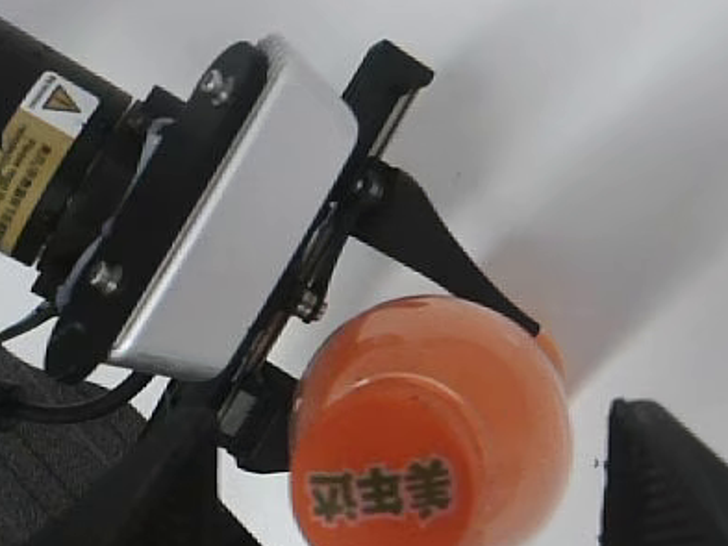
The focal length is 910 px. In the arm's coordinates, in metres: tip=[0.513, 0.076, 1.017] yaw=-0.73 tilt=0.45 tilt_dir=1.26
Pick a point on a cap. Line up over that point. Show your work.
Cap: pixel (382, 496)
Spot straight below the gripper: (430, 455)
Offset right in the image ≈ -0.007 m
Offset up in the image ≈ -0.006 m
Image right, in the arm's axes = (cos(yaw), sin(yaw)) = (cos(-0.73), sin(-0.73)) = (0.745, -0.667)
Image up, in the arm's axes = (-sin(yaw), cos(yaw)) = (0.667, 0.745)
Move = offset right × image right + offset up × image up = -0.007 × (0.745, -0.667) + (-0.006) × (0.667, 0.745) = (-0.009, 0.000) m
New position = tip + move = (0.513, 0.076) + (-0.009, 0.000) = (0.504, 0.076) m
Length of the move = √((-0.009)² + 0.000²) = 0.009 m
Lined up already (within 0.02 m)? 0.009 < 0.02, so yes
